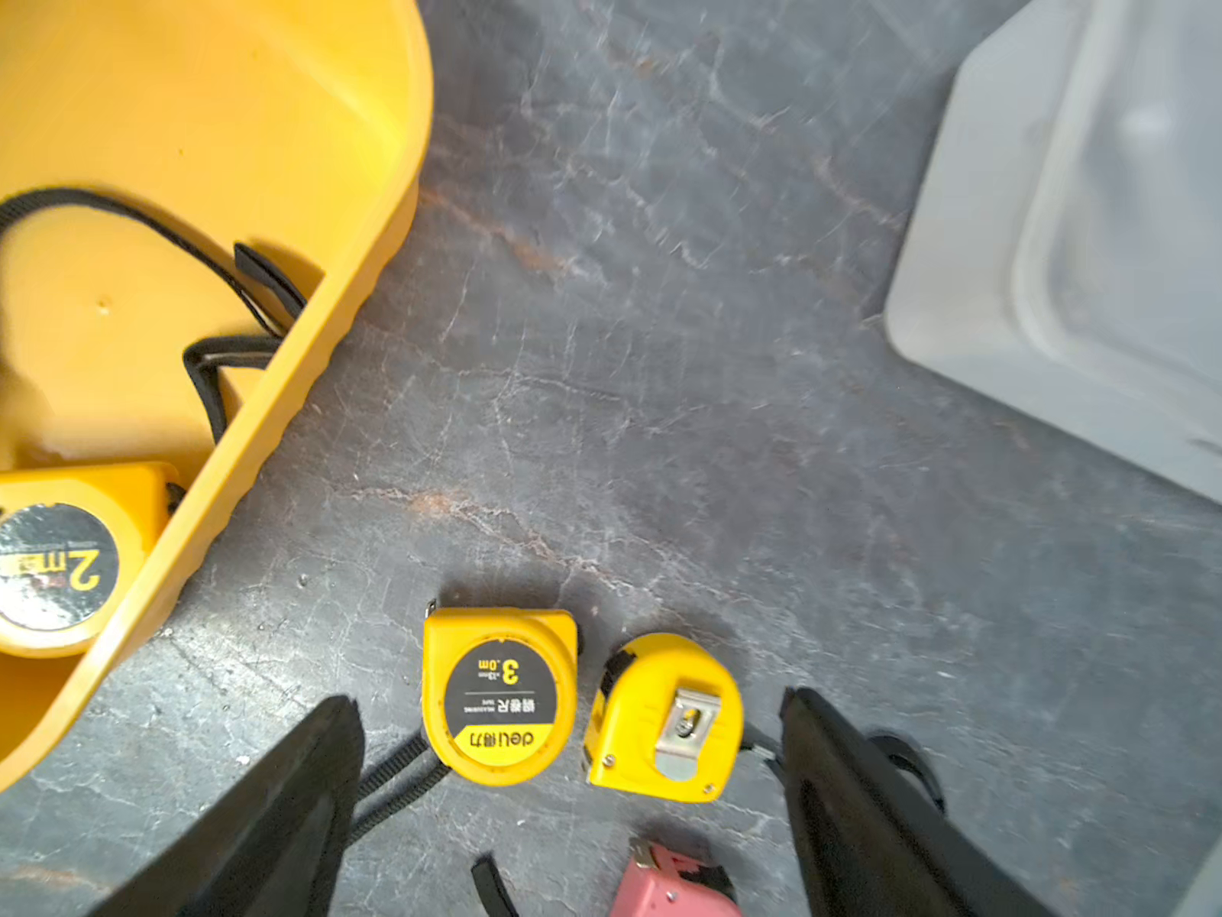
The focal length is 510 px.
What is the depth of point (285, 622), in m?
0.195
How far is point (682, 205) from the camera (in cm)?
21.9
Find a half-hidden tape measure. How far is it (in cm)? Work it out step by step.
Position in the image: (666, 727)
Edges: (594, 702), (744, 731)
Size in the image = sqrt((744 - 594)^2 + (731 - 702)^2) = 153 px
Real size: about 6.1 cm
Distance from the camera = focal length * real size / size in the image = 510 * 6.1 / 153 = 20.3 cm
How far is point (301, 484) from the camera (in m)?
0.195
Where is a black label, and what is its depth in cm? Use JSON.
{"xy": [50, 555], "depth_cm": 15.7}
